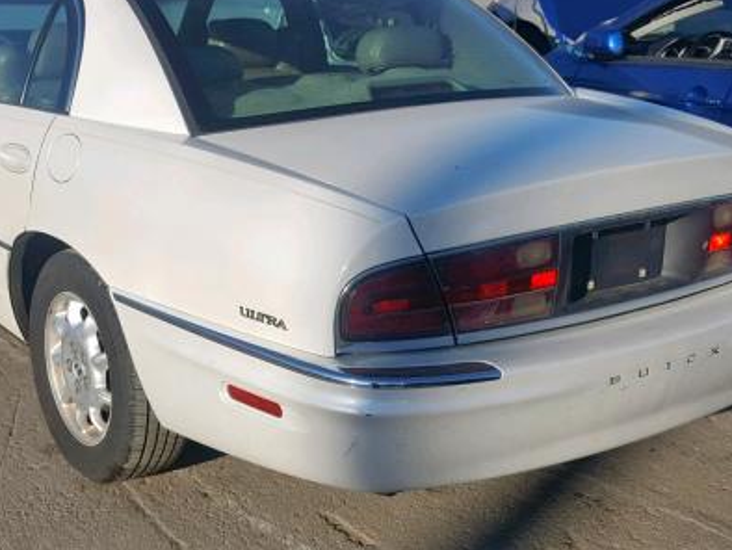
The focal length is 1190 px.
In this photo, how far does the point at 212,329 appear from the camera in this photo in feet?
9.64

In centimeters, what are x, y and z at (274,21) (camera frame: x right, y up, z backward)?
(-30, 82, -384)

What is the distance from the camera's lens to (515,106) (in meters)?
3.68

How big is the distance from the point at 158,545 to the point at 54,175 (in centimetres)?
112

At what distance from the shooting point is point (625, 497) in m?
3.65

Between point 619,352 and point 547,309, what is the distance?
207mm

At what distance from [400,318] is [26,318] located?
161 cm

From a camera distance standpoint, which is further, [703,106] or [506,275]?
[703,106]

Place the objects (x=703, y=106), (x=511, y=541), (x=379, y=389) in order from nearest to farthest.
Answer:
(x=379, y=389)
(x=511, y=541)
(x=703, y=106)

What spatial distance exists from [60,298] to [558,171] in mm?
1546

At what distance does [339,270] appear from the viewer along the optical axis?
270 cm

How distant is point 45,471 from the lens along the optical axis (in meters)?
3.75

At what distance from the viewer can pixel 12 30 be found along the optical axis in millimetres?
4089

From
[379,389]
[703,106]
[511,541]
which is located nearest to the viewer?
[379,389]

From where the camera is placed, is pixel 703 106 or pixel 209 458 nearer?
pixel 209 458

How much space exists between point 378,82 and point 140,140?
829 millimetres

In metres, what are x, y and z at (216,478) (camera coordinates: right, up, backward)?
(-0.47, -0.63, -3.70)

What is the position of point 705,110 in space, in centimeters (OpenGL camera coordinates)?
(142, 69, -509)

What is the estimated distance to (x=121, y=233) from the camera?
3194mm

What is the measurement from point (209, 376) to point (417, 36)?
5.08 feet

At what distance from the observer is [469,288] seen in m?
2.85

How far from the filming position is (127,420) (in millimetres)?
3366

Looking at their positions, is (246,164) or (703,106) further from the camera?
(703,106)
